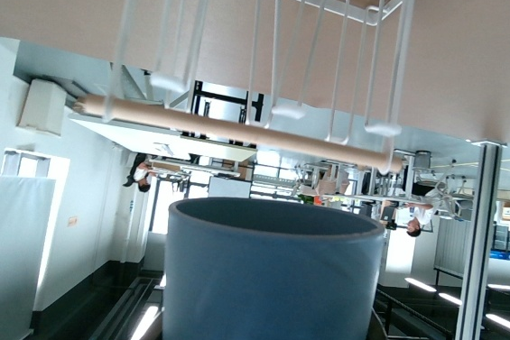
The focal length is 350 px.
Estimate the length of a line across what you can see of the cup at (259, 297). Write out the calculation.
Real span ≈ 6.7 cm
Edges: (163, 294), (372, 301)
Span in the image = √((372 - 163)² + (301 - 294)²) = 209 px
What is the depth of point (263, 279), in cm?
9.2
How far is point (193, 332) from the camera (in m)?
0.100
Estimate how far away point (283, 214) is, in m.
0.157
